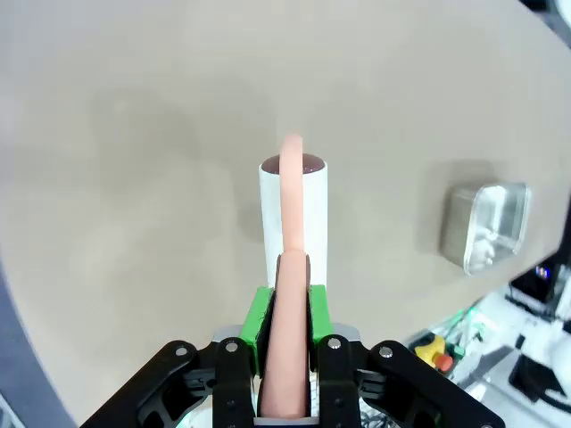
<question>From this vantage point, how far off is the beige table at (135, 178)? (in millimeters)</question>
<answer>Approx. 248 millimeters</answer>
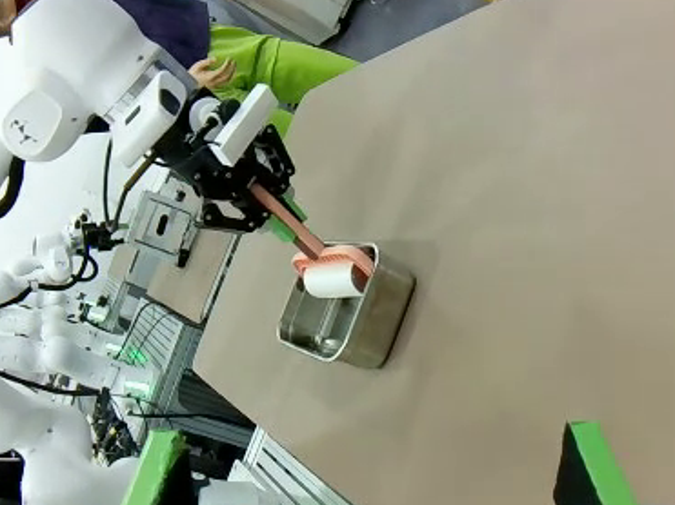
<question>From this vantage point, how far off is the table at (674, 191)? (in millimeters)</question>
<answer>Approx. 425 millimeters</answer>
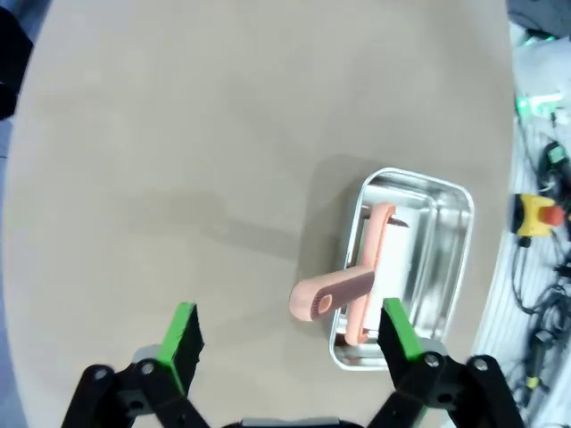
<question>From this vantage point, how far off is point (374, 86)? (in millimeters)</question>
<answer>Approx. 304 millimeters</answer>
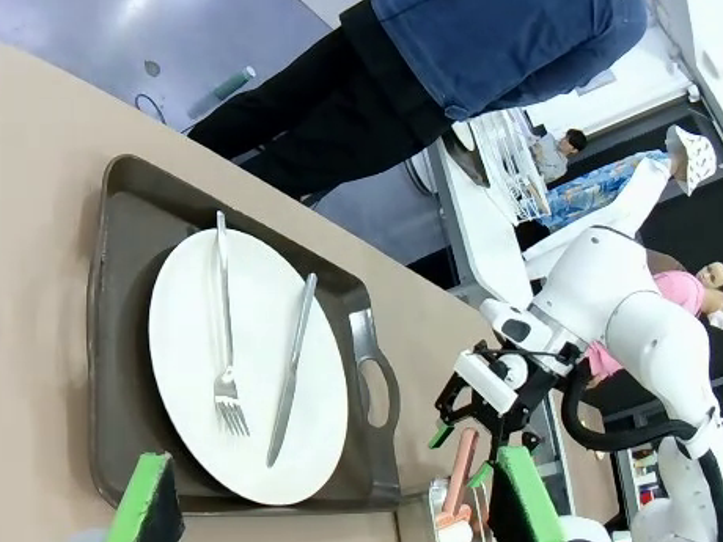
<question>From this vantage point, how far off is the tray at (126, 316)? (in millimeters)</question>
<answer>Approx. 408 millimeters</answer>
